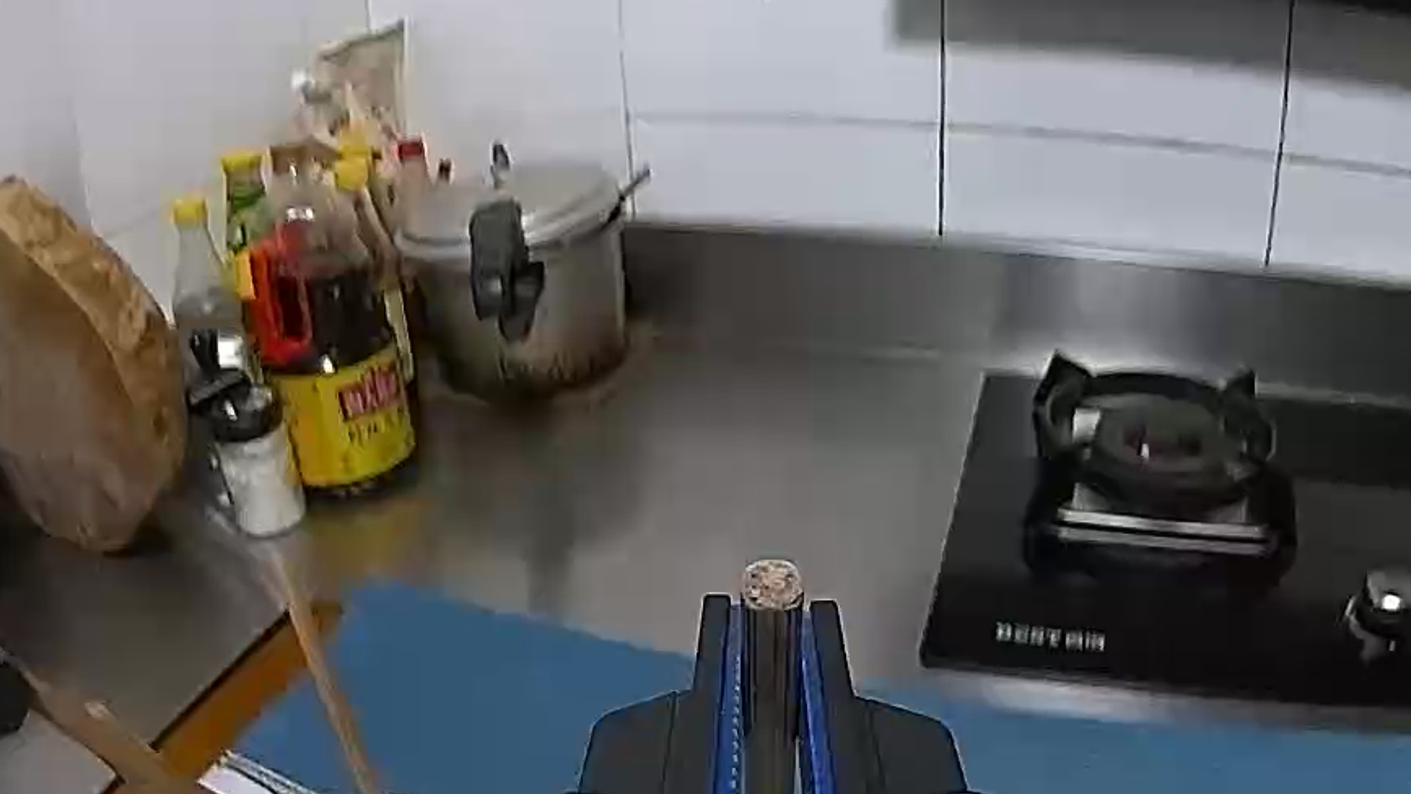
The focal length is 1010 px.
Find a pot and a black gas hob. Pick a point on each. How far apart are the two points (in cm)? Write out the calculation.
Pot: at (510, 251), depth: about 78.9 cm
Black gas hob: at (1224, 537), depth: about 66.3 cm
Difference in the image plane: about 57.9 cm
Depth difference = 78.9 - 66.3 = 12.6 cm
Straight-line distance = sqrt(difference in the image plane^2 + depth difference^2) = sqrt(57.9^2 + 12.6^2) = 59.3 cm
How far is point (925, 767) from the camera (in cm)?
8.8
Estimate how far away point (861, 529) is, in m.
0.736
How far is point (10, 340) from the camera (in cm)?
62.3
